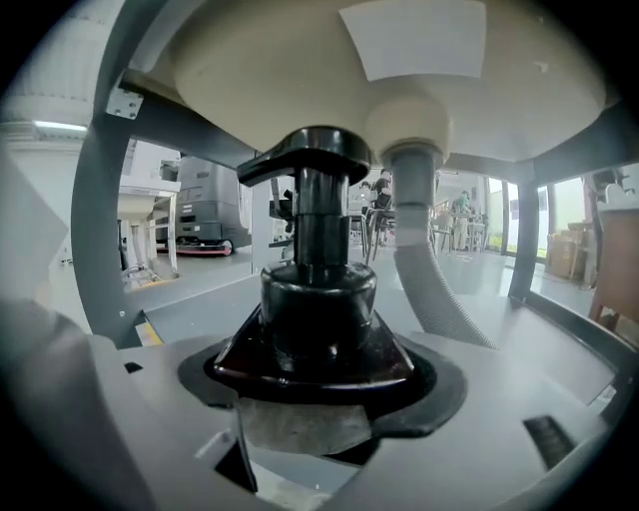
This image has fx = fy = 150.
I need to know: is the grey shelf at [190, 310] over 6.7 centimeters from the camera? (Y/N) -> Y
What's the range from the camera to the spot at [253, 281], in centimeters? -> 30.3 centimeters
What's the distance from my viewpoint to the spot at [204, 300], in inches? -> 7.8 inches
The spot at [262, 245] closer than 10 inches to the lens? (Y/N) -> N
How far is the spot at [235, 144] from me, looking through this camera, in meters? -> 0.264 meters
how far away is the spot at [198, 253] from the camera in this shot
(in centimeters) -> 102.4 centimeters
